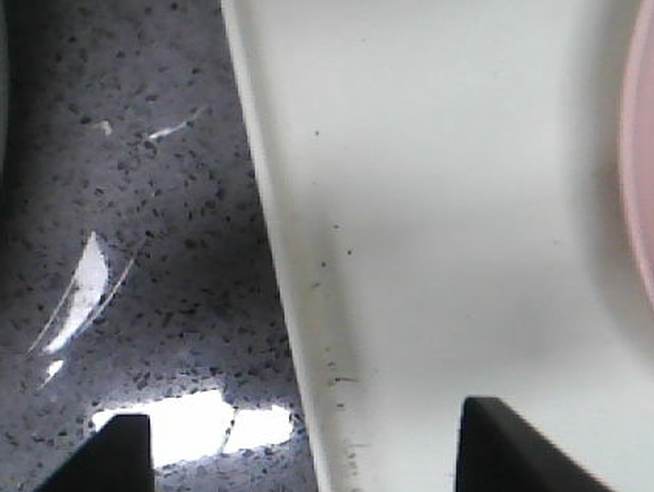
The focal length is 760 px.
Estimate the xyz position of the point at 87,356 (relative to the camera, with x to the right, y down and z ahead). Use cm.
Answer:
(-6.5, 3.0, 20.5)

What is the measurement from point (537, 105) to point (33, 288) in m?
0.14

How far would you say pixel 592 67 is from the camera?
0.20 meters

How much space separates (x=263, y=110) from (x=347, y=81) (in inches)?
0.93

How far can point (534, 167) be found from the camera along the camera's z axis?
0.20 metres

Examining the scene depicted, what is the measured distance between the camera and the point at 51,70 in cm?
20.3

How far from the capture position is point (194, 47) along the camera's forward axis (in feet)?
0.66

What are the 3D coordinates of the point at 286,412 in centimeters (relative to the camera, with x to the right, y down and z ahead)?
(-1.1, 4.5, 20.4)

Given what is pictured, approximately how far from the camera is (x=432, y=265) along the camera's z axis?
0.20m

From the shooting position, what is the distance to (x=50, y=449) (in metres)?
0.20

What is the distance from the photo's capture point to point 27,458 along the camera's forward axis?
20.6cm

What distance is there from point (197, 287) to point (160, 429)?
0.131 ft

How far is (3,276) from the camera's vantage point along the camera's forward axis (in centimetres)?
20.5

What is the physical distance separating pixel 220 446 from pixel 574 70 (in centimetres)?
13.4

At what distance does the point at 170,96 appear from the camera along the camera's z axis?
203mm

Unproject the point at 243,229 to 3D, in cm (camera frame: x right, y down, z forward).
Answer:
(-2.2, -0.4, 20.3)

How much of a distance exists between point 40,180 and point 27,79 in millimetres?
27

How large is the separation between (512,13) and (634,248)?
67mm
